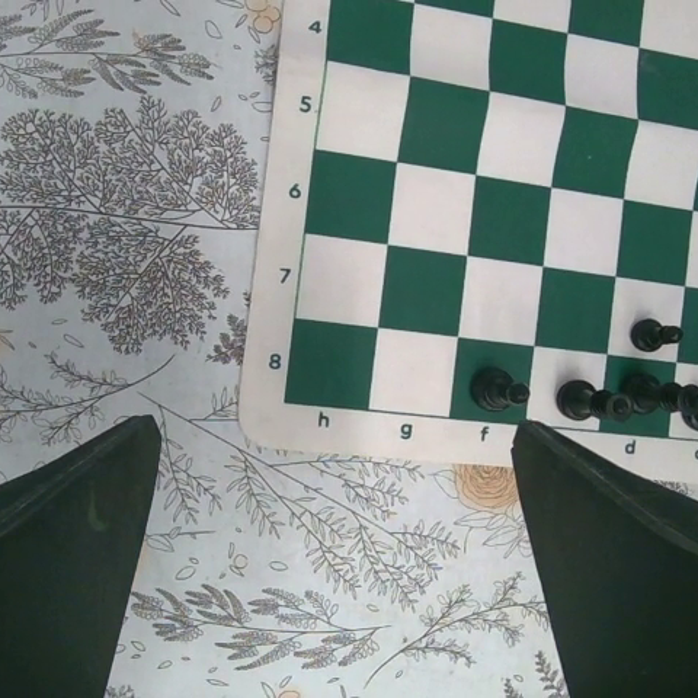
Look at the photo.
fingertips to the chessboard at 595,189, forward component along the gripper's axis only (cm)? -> 16.6 cm
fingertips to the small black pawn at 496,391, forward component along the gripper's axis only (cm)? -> 8.1 cm
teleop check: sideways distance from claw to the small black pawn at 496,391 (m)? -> Right by 0.067 m
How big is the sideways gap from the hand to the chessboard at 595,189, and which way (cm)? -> Right by 11.8 cm
